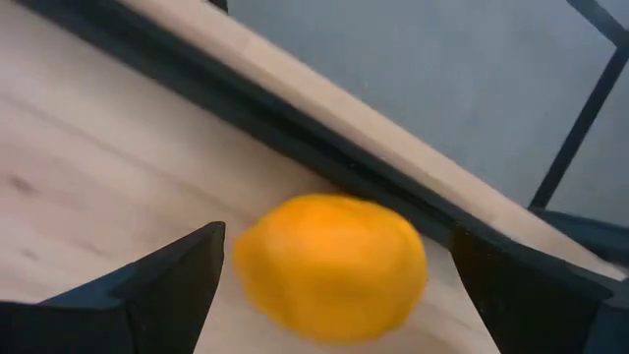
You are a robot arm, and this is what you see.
- Judge whether the fruit located at x=333, y=265 lies more than 7cm away from the camera.
- yes
- Is the spot at pixel x=393, y=317 more distant from the camera than 17cm?
- no
- What is the distance between the camera and the spot at pixel x=54, y=65?
- 13.5cm or so.
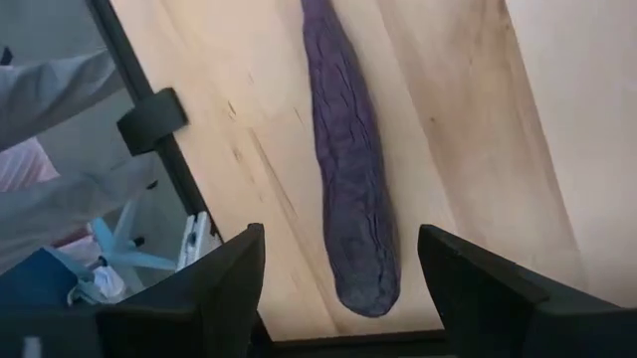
- Judge whether the purple eggplant located at x=354, y=189 lies more than 7cm away from the camera.
- yes
- Is the spot at pixel x=168, y=328 more distant from the camera than 2cm?
- yes
- What is the distance between the camera and the spot at pixel x=498, y=206?
- 15.4cm or so.
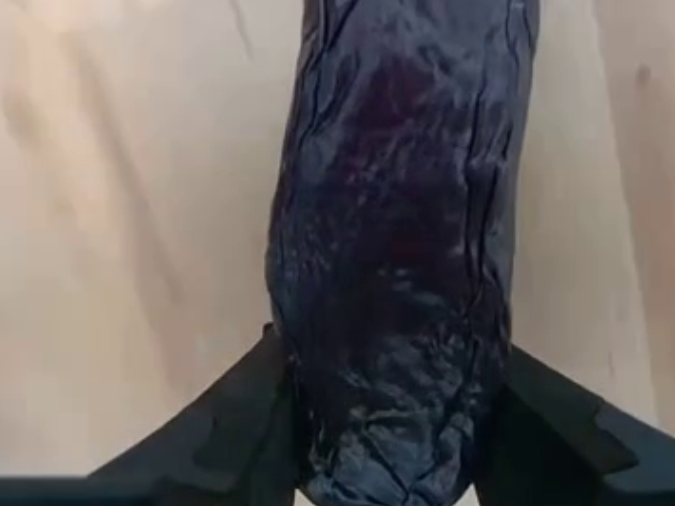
- Judge whether the dark purple eggplant located at x=402, y=181 lies more than 10cm away from the camera.
- no
- Is the spot at pixel x=569, y=29 more distant from the camera than 6cm?
- yes
- What is the distance between the camera and the spot at pixel x=200, y=67?
- 11.1cm or so.
